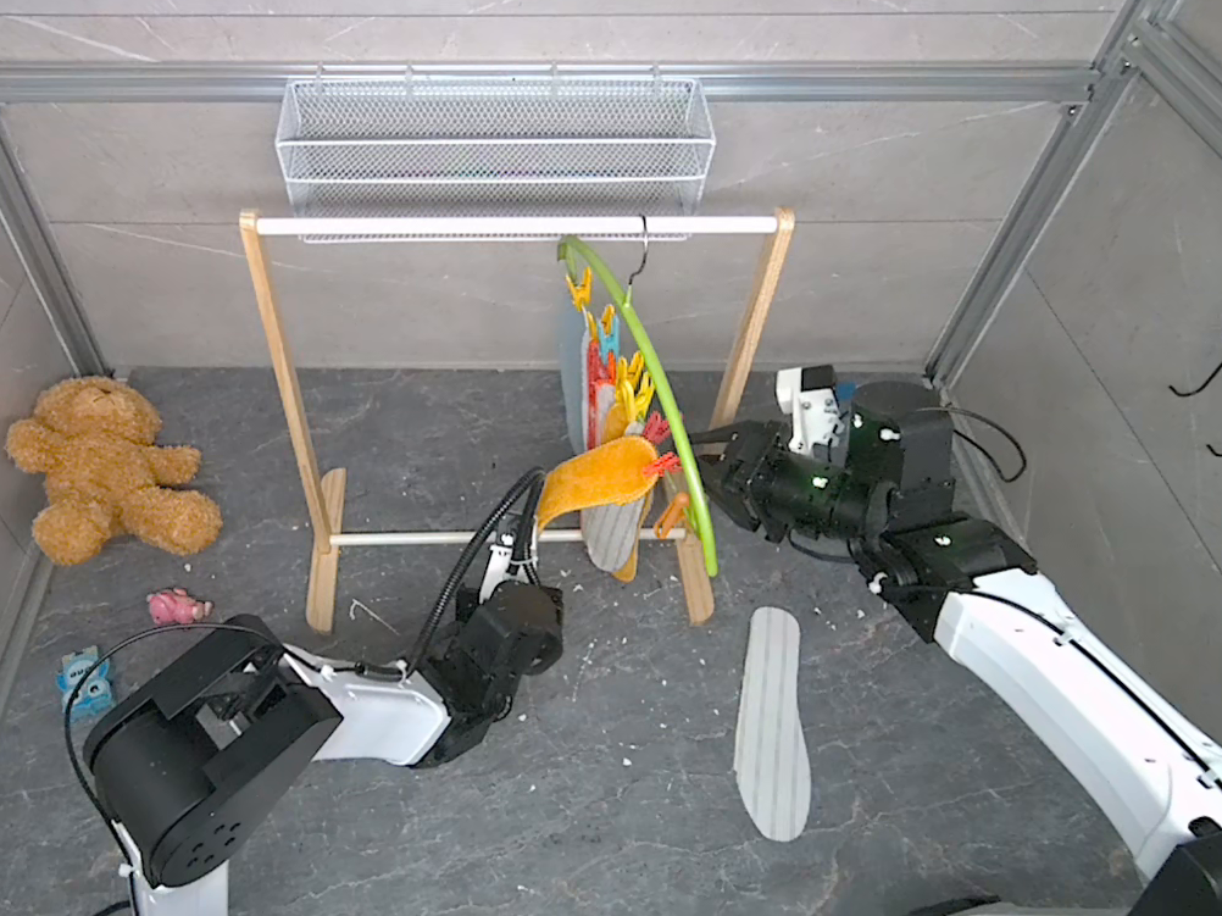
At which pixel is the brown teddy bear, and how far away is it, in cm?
(98, 451), 103.5 cm
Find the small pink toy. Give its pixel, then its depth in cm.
(173, 606), 96.5 cm
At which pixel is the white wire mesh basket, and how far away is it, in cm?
(354, 138), 93.8 cm
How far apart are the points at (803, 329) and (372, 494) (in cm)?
62.6
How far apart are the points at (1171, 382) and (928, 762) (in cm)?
43.7
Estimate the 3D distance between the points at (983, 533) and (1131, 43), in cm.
63.4
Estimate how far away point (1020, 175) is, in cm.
104.2
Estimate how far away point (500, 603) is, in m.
0.716
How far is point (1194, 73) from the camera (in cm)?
81.5
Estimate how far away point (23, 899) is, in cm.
81.2
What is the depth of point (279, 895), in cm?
81.1
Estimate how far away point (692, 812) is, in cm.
85.8
